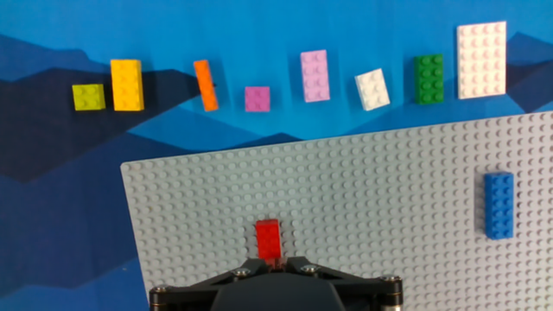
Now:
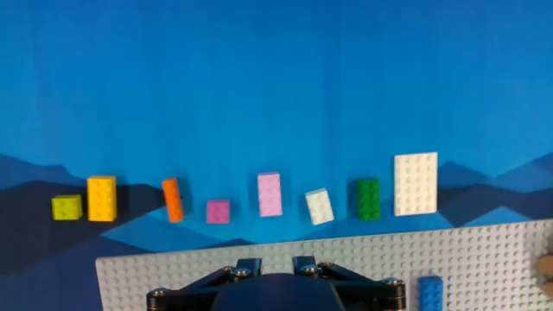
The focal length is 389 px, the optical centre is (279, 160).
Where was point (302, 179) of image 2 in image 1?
[352, 58]
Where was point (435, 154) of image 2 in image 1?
[503, 23]
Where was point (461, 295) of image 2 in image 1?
[533, 193]
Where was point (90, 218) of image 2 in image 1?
[115, 108]
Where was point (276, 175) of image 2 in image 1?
[322, 52]
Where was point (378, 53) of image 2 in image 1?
out of view
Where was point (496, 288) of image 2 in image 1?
out of view
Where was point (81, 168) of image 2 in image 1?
[102, 51]
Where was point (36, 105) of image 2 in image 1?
out of view
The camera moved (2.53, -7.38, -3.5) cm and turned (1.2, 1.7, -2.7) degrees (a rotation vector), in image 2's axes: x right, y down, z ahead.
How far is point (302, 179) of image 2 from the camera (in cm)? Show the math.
In image 1: (352, 58)
Lens distortion: small
Without the rotation = (352, 58) rotated by (-1.2, -1.7, 2.7) degrees = (344, 70)
Parallax in y = 70 - 179 = -109 px
Pixels from centre = 70 - 160 = -90 px
Depth = (focal length · move down - pixels from centre · move ahead) / parallax = (389 · (-7.38) - (-90) · (-3.5)) / (-109) = (-2870.82 - 315) / (-109) = -3185.82 / (-109) = 29.2 cm
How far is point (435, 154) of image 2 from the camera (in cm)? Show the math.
In image 1: (503, 23)
Lens distortion: small
Without the rotation = (503, 23) rotated by (-1.2, -1.7, 2.7) degrees = (492, 44)
Parallax in y = 44 - 154 = -110 px
Pixels from centre = 44 - 160 = -116 px
Depth = (focal length · move down - pixels from centre · move ahead) / parallax = (389 · (-7.38) - (-116) · (-3.5)) / (-110) = (-2870.82 - 406) / (-110) = -3276.82 / (-110) = 29.8 cm
